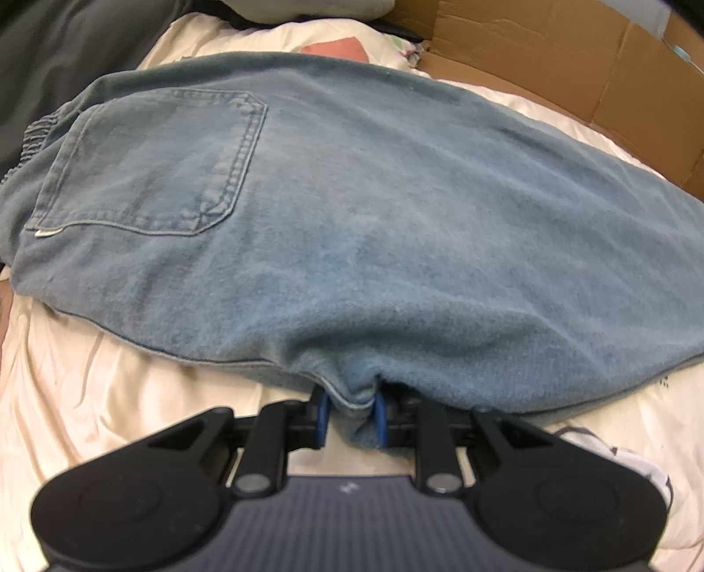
(1) Checking: how far is point column 440, row 93 from my camera right now? Use a full sentence.
Solution: From where the picture was taken, point column 440, row 93 is about 7.9 inches away.
(2) Checking: how far is the cream bedsheet seen at column 87, row 397 from my camera right now? Use a full sentence.
Solution: From where the picture was taken, the cream bedsheet seen at column 87, row 397 is about 4.7 inches away.
(3) Checking: how far is point column 113, row 350 from my camera right now? Use a full sentence.
Solution: From where the picture was taken, point column 113, row 350 is about 5.1 inches away.
(4) Checking: how far is point column 280, row 207 from my camera right now? Use a full sentence.
Solution: From where the picture was taken, point column 280, row 207 is about 6.0 inches away.
(5) Checking: how far is point column 382, row 331 from my camera right now? Use a full sentence.
Solution: From where the picture was taken, point column 382, row 331 is about 4.5 inches away.
(6) Checking: how far is point column 511, row 203 from my camera right now? Use a full sentence.
Solution: From where the picture was taken, point column 511, row 203 is about 6.3 inches away.
(7) How far away does point column 216, row 115 sit from the point where this was shot? Use a full sentence.
Solution: The distance from the camera to point column 216, row 115 is 7.3 inches.
(8) camera to point column 298, row 346 distance pls
Use a full sentence.
Solution: Seen from the camera, point column 298, row 346 lies at a depth of 4.6 inches.
